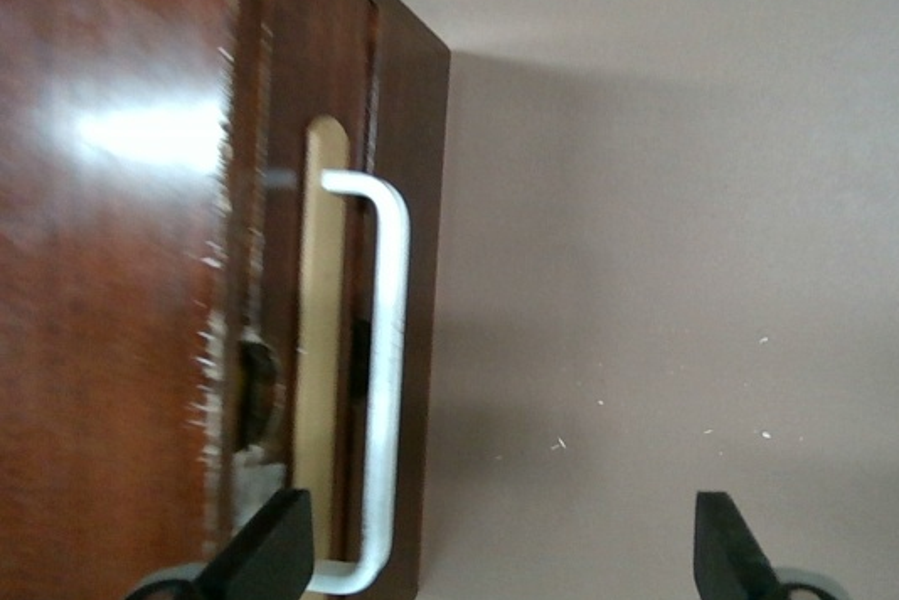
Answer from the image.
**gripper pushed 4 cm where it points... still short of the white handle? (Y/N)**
Y.

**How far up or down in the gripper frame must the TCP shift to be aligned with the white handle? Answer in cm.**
6.0 down

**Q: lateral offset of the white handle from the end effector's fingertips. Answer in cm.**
7.1 to the left

